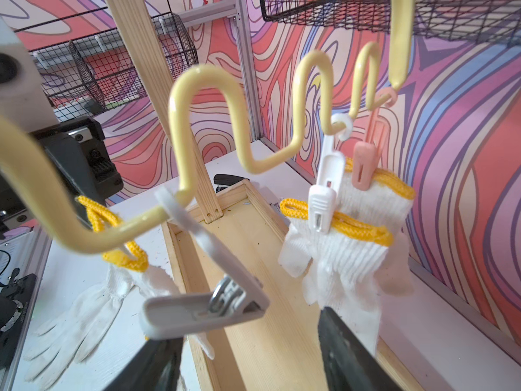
Question: Is the gripper lined up with the orange clip at (369, 148) to within 4 cm?
Answer: no

Question: If I want the fingers aimed exactly at the white clip at (323, 192), how do I shift them without going forward?
Answer: 4.1 cm to the right / 3.1 cm up

Question: Range to the orange clip at (369, 148)?
Answer: 15.4 cm

